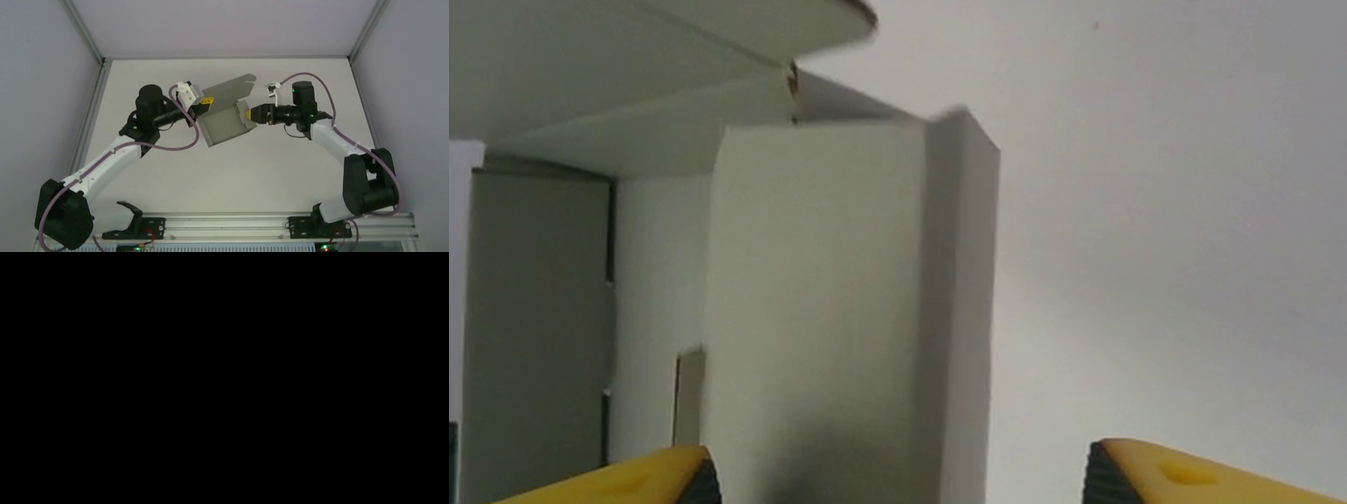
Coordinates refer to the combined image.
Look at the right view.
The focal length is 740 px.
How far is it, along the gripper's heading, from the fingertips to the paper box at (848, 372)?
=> 0.7 cm
